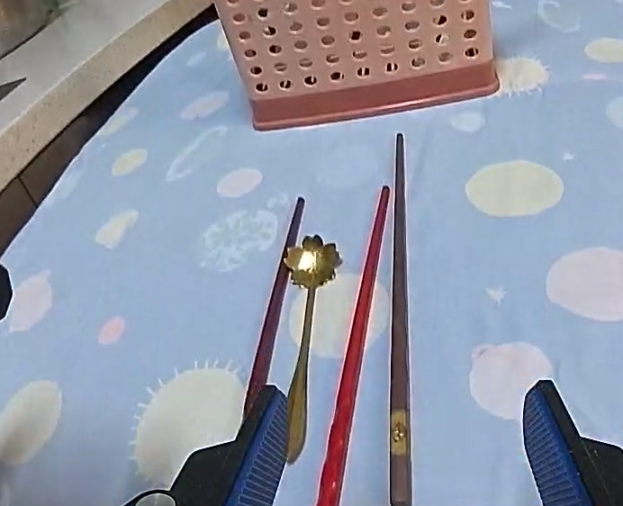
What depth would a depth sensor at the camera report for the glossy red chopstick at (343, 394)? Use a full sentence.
As far as I can tell, the glossy red chopstick at (343, 394) is 22.4 cm from the camera.
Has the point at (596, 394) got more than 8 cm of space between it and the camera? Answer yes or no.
Yes.
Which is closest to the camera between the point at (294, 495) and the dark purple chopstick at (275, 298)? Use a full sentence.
When the point at (294, 495) and the dark purple chopstick at (275, 298) are compared by distance to the camera, the closer is the point at (294, 495).
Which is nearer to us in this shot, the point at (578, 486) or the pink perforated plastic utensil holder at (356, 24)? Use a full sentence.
Of the pink perforated plastic utensil holder at (356, 24) and the point at (578, 486), the one nearer the lens is the point at (578, 486).
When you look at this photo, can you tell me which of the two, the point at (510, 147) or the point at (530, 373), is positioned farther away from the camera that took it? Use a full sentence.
Of the point at (510, 147) and the point at (530, 373), the more remote from the camera is the point at (510, 147).
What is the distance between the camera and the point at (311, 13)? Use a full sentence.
Seen from the camera, the point at (311, 13) lies at a depth of 34.1 cm.
